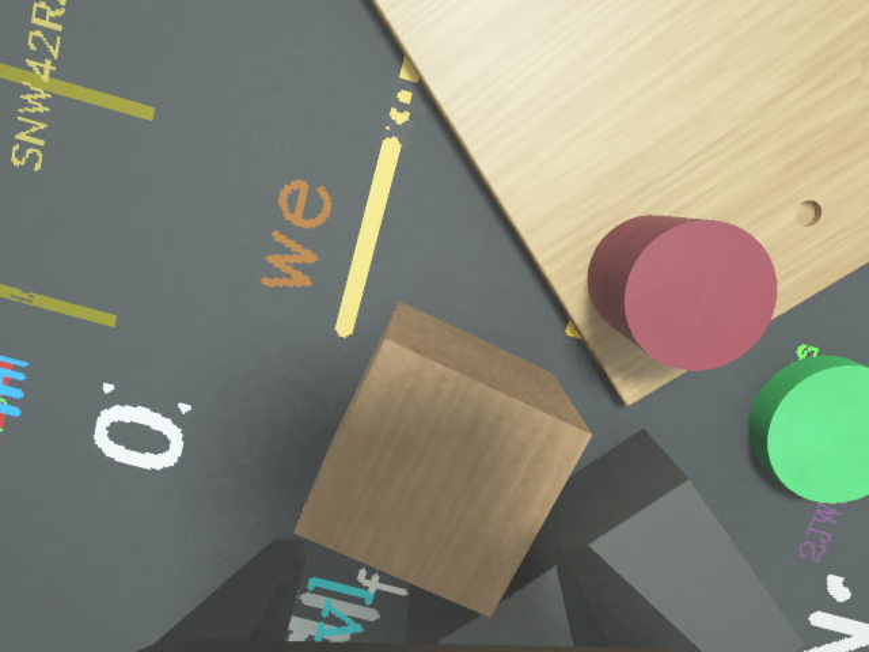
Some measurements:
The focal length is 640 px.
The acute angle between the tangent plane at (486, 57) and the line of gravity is 90 degrees.
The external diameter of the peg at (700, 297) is 1.3 inches.
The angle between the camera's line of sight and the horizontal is 78 degrees.
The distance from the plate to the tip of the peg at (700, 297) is 1.4 inches.
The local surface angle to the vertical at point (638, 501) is 1 degree.
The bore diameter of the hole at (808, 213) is 0.3 inches.
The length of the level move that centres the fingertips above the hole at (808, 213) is 4.6 inches.
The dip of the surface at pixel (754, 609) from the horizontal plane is 0 degrees.
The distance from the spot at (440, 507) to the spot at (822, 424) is 4.5 inches.
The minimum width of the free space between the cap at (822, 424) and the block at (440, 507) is 2.4 inches.
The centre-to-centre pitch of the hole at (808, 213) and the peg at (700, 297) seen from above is 1.8 inches.
